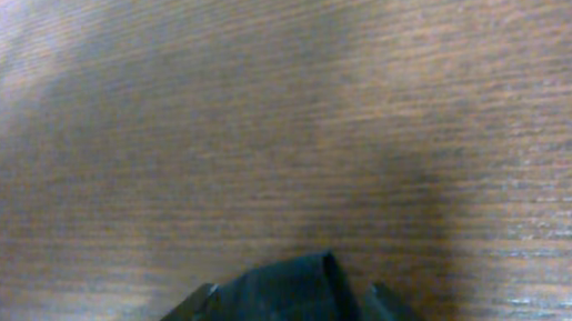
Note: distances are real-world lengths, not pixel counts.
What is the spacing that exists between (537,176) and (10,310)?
0.652ft

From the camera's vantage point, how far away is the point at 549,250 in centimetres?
8.5

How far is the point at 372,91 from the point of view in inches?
4.22

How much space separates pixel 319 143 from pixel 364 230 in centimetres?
2.9

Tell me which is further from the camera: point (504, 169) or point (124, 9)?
point (124, 9)

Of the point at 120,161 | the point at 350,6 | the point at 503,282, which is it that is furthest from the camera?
the point at 120,161

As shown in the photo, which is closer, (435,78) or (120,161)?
(435,78)

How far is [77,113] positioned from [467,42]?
0.15m

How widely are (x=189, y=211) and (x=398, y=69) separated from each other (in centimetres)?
8.2

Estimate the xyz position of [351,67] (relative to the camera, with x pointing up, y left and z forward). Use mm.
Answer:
(29, -20, 111)

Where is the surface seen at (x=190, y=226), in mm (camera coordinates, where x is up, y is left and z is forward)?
(-23, 33, 124)

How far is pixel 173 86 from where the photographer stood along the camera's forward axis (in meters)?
0.14

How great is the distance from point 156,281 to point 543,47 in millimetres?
137

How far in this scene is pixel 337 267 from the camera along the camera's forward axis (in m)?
0.10

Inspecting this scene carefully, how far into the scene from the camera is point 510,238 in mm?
88

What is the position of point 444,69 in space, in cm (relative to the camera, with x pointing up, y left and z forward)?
(2.5, -4.4, 10.1)

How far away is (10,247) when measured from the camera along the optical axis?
157mm

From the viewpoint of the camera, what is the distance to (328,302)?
0.10 metres

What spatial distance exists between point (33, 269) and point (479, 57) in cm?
18.2

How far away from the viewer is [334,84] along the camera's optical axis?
112 mm

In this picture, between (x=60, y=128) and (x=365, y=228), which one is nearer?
(x=365, y=228)

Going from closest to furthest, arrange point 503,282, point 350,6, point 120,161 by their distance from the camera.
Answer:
point 503,282 → point 350,6 → point 120,161

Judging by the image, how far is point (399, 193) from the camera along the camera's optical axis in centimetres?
10.0
